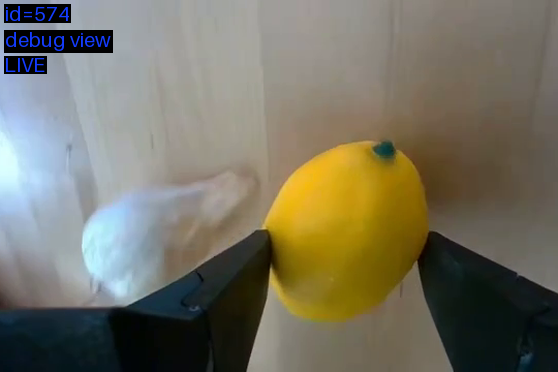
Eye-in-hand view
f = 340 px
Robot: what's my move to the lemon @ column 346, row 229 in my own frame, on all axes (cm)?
0.2 to the left / 1.4 up / 1.5 back
